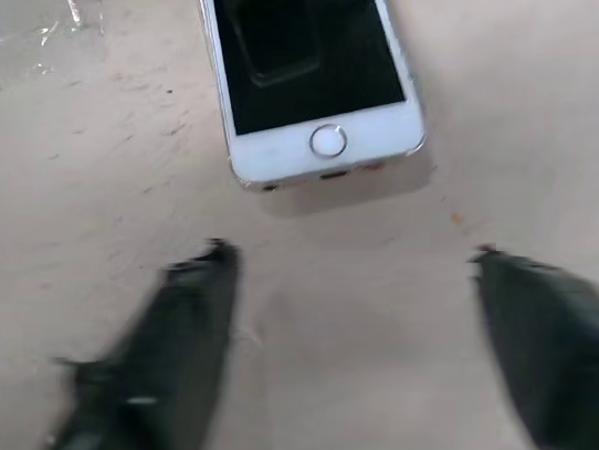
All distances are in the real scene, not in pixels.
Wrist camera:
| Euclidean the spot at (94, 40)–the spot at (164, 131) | 4.3 cm |
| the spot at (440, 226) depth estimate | 12.8 cm |
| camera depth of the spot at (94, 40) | 15.2 cm |
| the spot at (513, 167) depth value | 13.1 cm |
